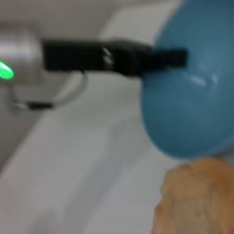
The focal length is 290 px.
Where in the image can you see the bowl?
(219, 78)

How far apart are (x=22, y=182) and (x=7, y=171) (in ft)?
0.242

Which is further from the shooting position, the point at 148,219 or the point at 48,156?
the point at 48,156

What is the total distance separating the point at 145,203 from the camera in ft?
1.045

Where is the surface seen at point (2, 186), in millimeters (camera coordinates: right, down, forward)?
(-208, 125, 549)

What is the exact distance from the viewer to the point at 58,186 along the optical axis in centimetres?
43.7

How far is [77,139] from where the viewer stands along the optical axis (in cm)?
47.0

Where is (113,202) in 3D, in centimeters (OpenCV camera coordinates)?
(-0.4, 10.0, 34.9)

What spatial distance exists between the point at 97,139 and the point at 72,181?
0.227 feet

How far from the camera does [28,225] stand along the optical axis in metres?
0.435

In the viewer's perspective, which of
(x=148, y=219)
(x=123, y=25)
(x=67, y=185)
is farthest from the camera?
(x=123, y=25)

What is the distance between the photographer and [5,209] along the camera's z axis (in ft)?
1.636

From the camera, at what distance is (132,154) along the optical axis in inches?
14.61

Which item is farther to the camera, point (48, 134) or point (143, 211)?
point (48, 134)

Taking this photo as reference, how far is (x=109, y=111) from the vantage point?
0.453 m

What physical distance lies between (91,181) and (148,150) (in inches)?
3.67

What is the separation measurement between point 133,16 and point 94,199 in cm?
37.3

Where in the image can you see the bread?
(203, 203)

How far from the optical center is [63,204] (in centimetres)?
40.8
